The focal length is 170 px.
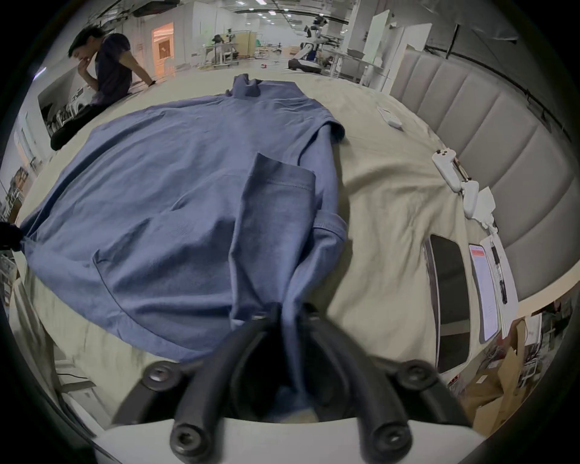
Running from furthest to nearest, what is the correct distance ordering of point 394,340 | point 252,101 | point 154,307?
point 252,101
point 394,340
point 154,307

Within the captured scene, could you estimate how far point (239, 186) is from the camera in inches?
5.89

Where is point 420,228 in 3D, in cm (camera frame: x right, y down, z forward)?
(16.6, -0.5, 17.7)

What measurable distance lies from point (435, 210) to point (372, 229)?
144 mm

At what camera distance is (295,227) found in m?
0.130

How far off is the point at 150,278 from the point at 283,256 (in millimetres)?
110

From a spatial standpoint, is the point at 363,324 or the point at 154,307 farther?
the point at 363,324

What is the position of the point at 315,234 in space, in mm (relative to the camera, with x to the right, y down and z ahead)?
(19, 2, 131)

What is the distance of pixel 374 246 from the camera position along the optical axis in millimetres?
158

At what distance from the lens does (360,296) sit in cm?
13.5

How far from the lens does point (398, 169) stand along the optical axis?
0.229 metres

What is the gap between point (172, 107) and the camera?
0.264 meters

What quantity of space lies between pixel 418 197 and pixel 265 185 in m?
0.220

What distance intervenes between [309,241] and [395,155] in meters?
0.258

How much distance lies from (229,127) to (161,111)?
220mm

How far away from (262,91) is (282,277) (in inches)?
16.31

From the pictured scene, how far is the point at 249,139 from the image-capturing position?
0.682 feet

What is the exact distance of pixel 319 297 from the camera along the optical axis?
128 millimetres

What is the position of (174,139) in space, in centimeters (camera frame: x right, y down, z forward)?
(-17.9, -14.4, 20.1)

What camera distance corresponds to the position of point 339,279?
13.9 centimetres

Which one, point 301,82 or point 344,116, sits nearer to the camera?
point 344,116

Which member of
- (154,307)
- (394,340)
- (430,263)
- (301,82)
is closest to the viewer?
(154,307)
